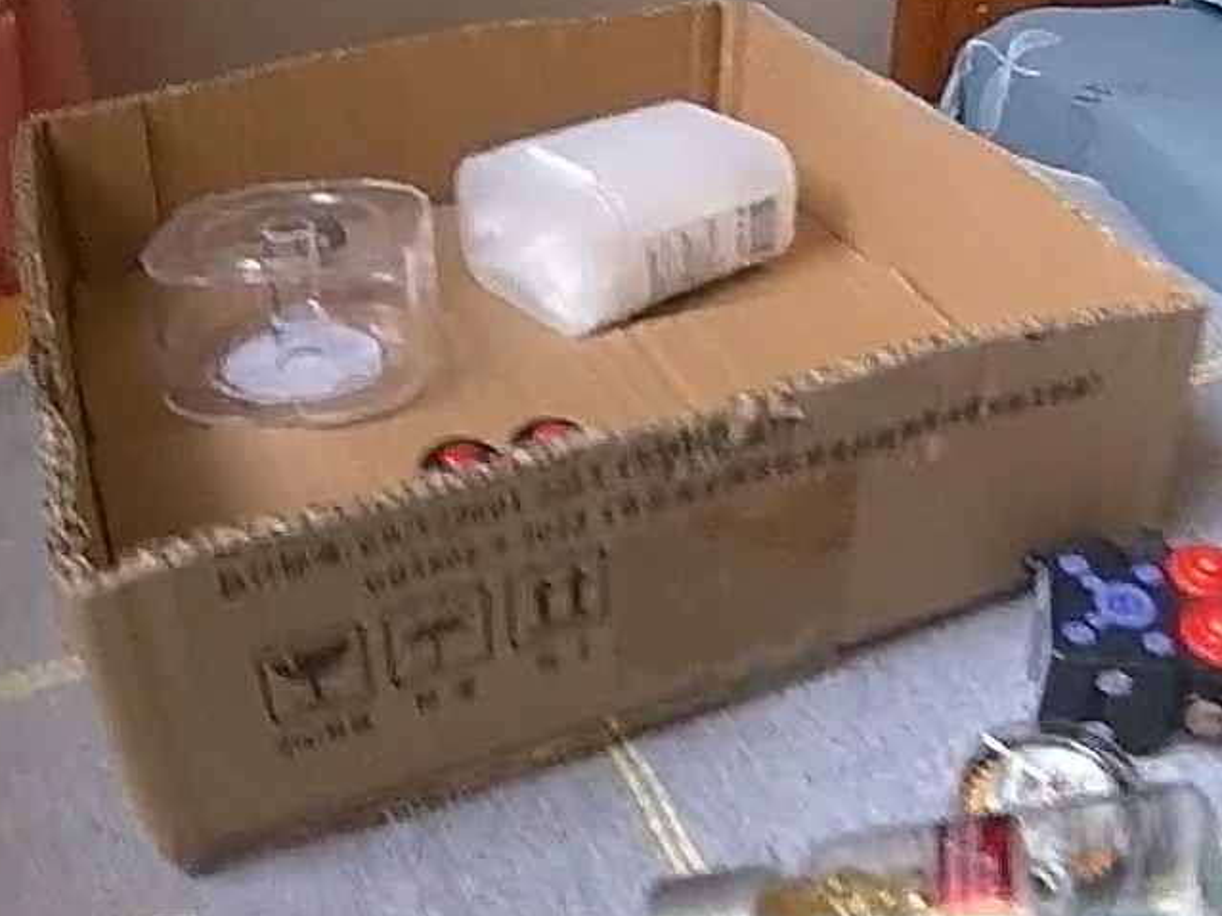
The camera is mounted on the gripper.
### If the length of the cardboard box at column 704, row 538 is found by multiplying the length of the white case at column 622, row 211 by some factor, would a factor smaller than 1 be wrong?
Yes

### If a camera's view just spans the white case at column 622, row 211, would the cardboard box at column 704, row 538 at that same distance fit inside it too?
No

